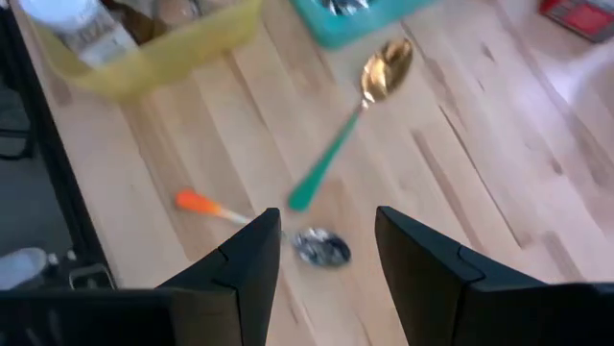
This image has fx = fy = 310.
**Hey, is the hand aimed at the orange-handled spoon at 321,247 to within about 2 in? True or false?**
False

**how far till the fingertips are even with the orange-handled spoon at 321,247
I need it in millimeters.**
144 mm

